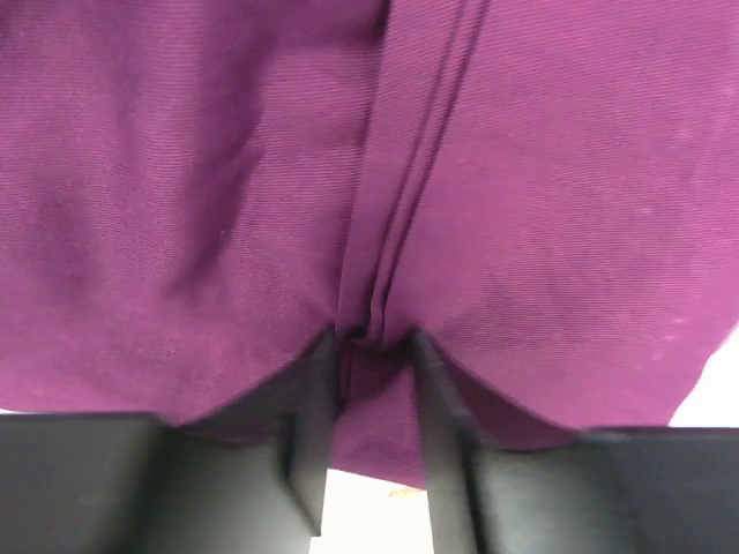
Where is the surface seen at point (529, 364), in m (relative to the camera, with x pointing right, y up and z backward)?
(0.048, -0.026, -0.146)

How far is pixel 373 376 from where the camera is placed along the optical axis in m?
0.142

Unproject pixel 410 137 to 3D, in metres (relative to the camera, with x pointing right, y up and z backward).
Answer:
(0.008, 0.036, -0.112)

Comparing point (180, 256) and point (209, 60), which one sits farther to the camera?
point (180, 256)

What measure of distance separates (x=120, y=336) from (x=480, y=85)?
123mm

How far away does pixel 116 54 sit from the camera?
101mm

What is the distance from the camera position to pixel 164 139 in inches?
4.18

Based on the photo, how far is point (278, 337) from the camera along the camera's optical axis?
13.8cm

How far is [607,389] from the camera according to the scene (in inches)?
6.12

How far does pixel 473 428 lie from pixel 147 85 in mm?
100

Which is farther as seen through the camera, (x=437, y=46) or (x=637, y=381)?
(x=637, y=381)

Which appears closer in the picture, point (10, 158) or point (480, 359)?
point (10, 158)

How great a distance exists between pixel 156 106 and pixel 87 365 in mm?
83

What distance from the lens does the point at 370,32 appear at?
0.102m

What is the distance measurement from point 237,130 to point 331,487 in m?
0.148

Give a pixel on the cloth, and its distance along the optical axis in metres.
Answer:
(372, 312), 0.133 metres

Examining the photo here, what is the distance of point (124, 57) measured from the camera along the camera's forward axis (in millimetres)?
101

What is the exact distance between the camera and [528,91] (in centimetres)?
11.1
